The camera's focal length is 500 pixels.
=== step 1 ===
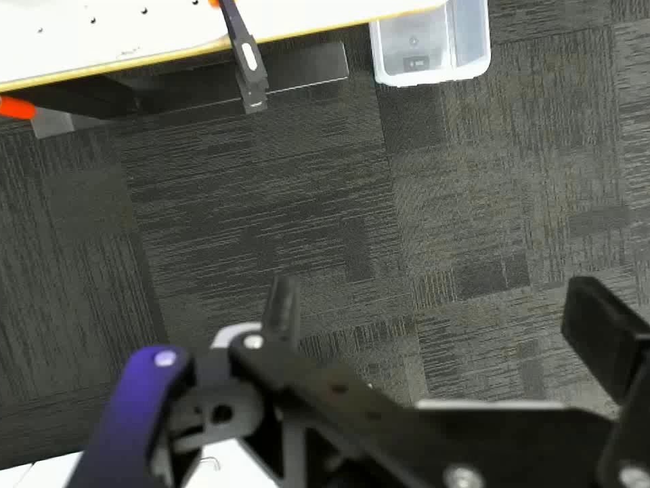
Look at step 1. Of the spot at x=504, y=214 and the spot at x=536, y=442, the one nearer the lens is the spot at x=536, y=442.
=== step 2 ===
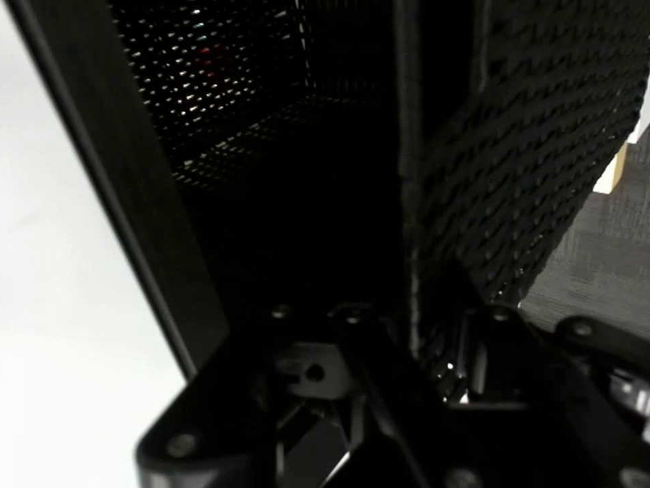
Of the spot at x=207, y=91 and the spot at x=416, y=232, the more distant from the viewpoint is the spot at x=207, y=91.
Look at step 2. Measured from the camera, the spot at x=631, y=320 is 1504 mm away.
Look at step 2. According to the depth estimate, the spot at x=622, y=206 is 1339 mm from the camera.
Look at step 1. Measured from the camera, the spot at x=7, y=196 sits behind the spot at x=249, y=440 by 1034 mm.
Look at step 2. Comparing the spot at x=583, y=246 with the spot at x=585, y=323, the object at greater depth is the spot at x=583, y=246.
